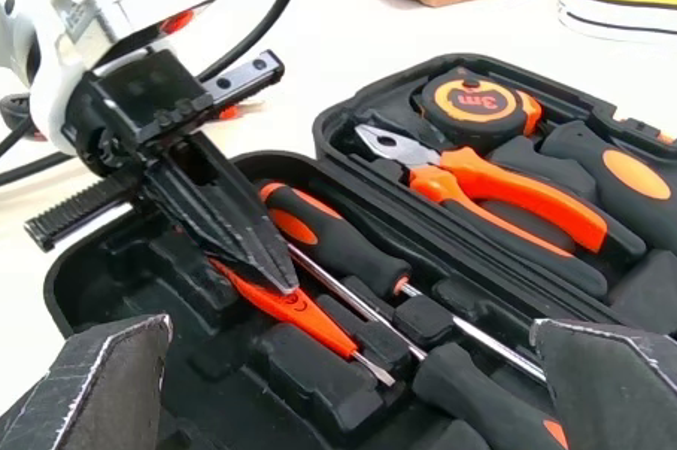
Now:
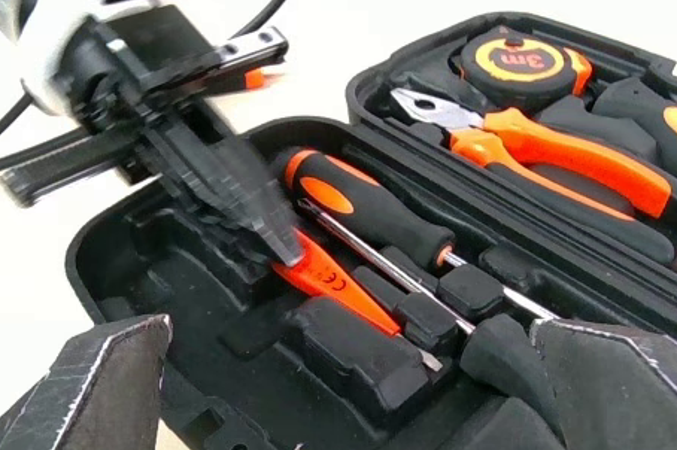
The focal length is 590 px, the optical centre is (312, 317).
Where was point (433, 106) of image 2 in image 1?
[394, 143]
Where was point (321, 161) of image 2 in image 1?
[288, 194]
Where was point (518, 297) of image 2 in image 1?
[466, 326]
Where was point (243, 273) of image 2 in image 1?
[212, 299]
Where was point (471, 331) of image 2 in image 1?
[423, 358]
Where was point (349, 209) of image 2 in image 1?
[313, 240]
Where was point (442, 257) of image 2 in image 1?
[398, 287]
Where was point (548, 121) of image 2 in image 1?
[499, 160]
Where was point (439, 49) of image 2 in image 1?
[401, 88]
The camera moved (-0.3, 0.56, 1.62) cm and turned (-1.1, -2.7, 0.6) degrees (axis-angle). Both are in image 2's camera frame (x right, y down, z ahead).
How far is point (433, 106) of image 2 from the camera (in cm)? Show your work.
In image 1: (394, 143)
Lens distortion: small
Corrected for the turn = (394, 143) rotated by (1.1, 2.7, -0.6) degrees = (421, 128)
Parallax in y = 128 − 106 = 22 px
Pixels from centre = 128 − 317 = -189 px
Depth = (focal length × move down − pixels from centre × move ahead) / parallax = (590 × 0.56 − (-189) × 1.62) / 22 = (330.4 − (-306.18)) / 22 = 636.58 / 22 = 28.9 cm
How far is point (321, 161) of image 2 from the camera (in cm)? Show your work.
In image 1: (288, 194)
Lens distortion: small
Corrected for the turn = (288, 194) rotated by (1.1, 2.7, -0.6) degrees = (314, 182)
Parallax in y = 182 − 161 = 21 px
Pixels from centre = 182 − 317 = -135 px
Depth = (focal length × move down − pixels from centre × move ahead) / parallax = (590 × 0.56 − (-135) × 1.62) / 21 = (330.4 − (-218.7)) / 21 = 549.1 / 21 = 26.1 cm
